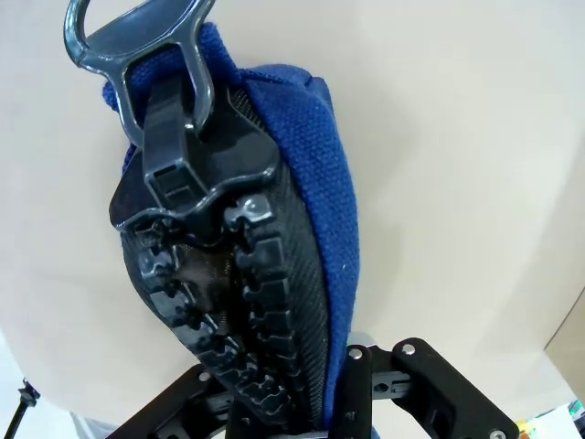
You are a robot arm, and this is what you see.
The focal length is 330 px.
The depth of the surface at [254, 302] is 63 millimetres.
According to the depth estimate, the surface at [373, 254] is 169 millimetres from the camera.
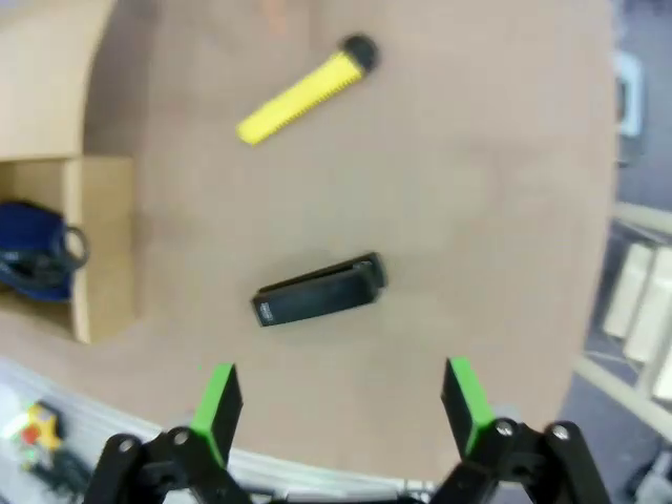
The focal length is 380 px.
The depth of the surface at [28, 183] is 377 millimetres.
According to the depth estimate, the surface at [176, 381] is 397 millimetres from the camera.
